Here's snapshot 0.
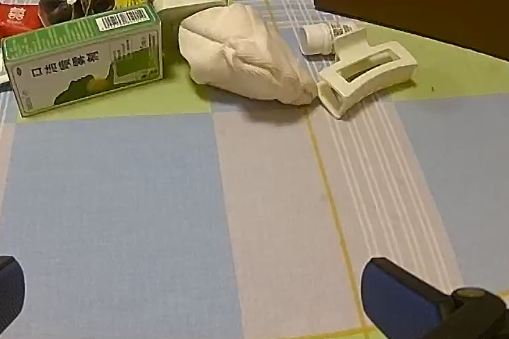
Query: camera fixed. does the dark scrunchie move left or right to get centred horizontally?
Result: right
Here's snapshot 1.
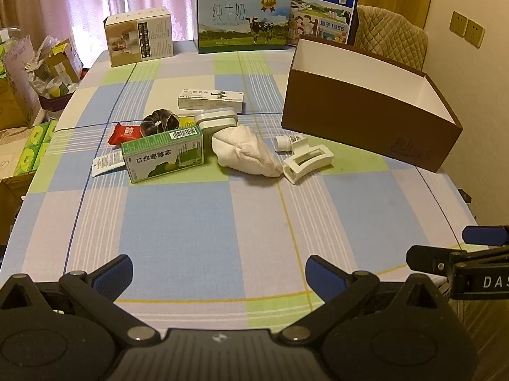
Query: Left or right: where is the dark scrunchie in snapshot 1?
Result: left
